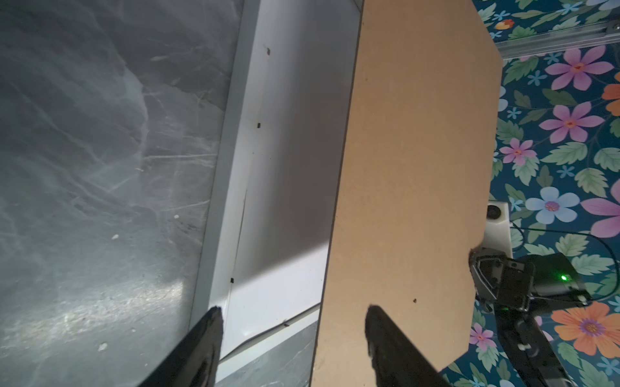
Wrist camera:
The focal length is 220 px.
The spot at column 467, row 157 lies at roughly 26 centimeters from the camera.
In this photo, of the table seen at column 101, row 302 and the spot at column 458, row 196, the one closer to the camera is the table seen at column 101, row 302.
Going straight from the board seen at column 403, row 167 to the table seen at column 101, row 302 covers 24 centimeters.
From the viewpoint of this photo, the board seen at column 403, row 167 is 18 centimeters away.
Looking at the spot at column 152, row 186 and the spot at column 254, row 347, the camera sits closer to the spot at column 152, row 186.
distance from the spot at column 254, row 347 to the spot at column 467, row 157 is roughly 33 centimeters
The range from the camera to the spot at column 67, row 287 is 13 centimeters.
